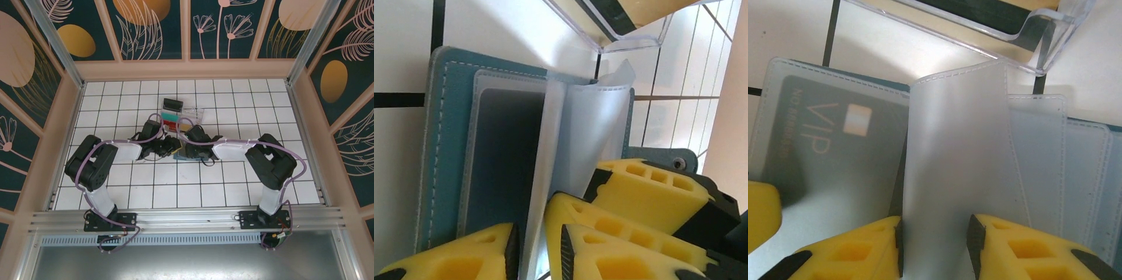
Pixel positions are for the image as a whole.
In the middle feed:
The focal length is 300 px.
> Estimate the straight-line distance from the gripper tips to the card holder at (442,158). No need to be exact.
approximately 0.04 meters
